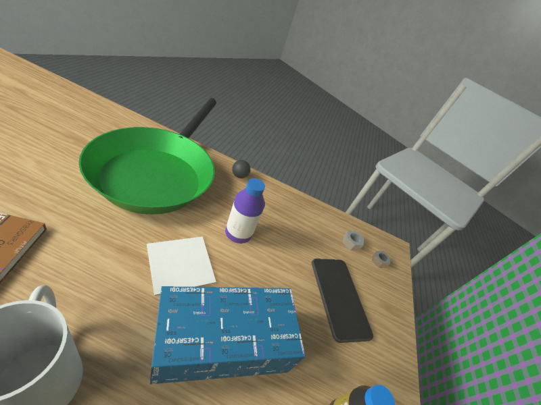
If I'm looking through this camera, how far away is the pan located at x=149, y=167? Use meters. Use a full sentence. -> The pan located at x=149, y=167 has a depth from the camera of 0.603 m.
is the bottle located at x=246, y=212 behind the nut located at x=381, y=259 depth-wise
Write 1 for yes and 0 for no. -> 0
What distance separates the tile located at x=180, y=264 from the camera? Use meters. Use a full sentence. -> The distance from the camera to the tile located at x=180, y=264 is 0.469 m.
Give an estimate of the distance between the nut located at x=381, y=259 and the pan located at x=149, y=167. Use meters. Use a full sentence. -> Going straight from the nut located at x=381, y=259 to the pan located at x=149, y=167 covers 0.523 m.
